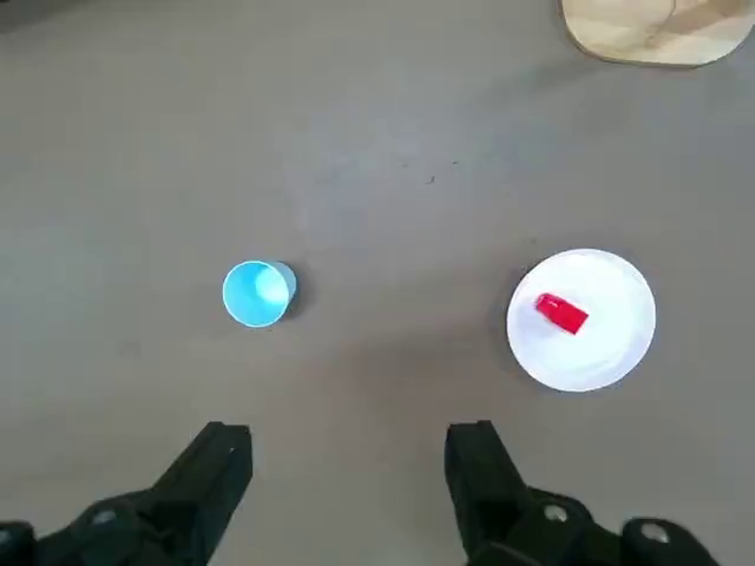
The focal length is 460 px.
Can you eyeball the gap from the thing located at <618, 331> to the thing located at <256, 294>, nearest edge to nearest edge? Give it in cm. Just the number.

27

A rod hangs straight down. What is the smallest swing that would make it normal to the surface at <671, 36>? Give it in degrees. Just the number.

6

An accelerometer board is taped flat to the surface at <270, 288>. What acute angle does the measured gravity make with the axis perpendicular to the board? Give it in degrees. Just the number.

2

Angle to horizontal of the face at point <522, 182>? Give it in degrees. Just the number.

0

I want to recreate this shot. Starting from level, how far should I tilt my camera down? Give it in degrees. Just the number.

80

